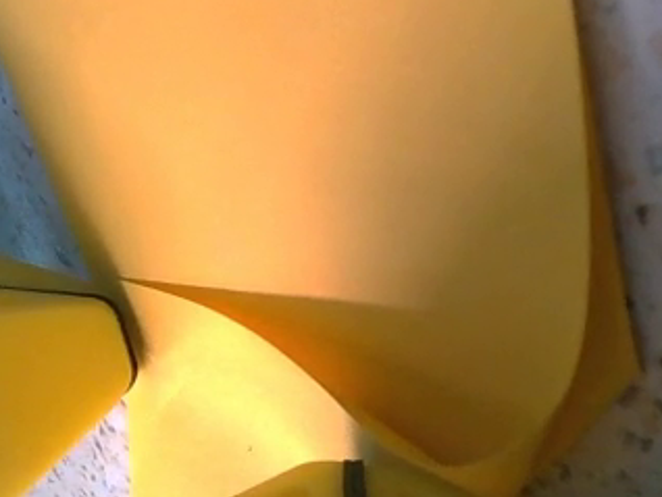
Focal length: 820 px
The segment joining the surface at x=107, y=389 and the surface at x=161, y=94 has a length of 5cm.
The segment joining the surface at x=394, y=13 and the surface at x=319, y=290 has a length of 3cm.
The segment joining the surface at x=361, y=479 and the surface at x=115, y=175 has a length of 5cm.
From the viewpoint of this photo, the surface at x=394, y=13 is 6cm away.
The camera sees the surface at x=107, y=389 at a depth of 12cm.
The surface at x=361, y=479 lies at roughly 9cm from the camera.
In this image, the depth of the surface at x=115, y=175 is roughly 11cm.
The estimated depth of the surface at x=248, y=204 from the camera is 9cm.
